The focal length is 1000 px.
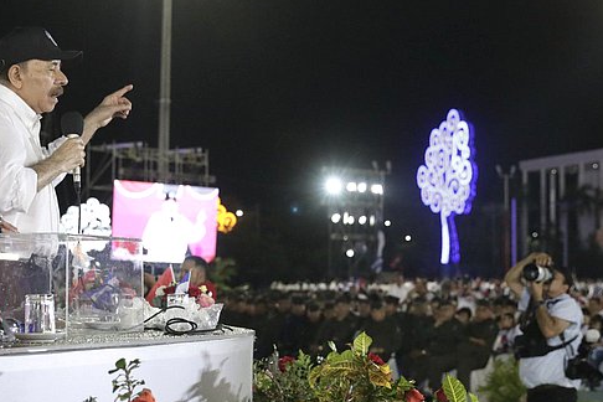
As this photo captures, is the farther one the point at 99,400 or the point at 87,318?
the point at 87,318

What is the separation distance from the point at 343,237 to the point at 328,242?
1193cm

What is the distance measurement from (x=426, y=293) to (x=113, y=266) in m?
21.3

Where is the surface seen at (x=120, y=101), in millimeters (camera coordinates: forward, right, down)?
(3841, -697, -385)

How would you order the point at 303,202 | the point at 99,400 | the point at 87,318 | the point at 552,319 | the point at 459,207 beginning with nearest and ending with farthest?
1. the point at 99,400
2. the point at 87,318
3. the point at 552,319
4. the point at 459,207
5. the point at 303,202

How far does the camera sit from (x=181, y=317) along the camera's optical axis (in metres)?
3.28

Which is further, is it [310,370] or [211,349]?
[310,370]

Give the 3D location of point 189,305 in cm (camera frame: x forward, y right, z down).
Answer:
(332, -37, 35)

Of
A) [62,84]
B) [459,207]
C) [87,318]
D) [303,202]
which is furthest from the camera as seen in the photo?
[303,202]

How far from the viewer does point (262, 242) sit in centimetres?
5229

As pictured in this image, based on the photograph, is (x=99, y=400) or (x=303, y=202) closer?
(x=99, y=400)

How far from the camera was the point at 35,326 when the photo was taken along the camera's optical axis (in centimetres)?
277

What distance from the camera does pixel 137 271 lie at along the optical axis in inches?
131

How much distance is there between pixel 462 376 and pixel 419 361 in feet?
2.68

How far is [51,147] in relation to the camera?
381 cm

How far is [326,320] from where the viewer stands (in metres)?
15.7

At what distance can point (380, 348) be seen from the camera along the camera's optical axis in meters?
13.9

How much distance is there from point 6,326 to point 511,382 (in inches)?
326

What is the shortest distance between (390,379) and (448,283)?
31650mm

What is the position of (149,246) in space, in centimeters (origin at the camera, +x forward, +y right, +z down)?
(429, -65, 19)

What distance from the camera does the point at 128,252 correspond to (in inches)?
128

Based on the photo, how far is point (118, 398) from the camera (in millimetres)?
2540

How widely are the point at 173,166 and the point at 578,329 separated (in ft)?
96.2
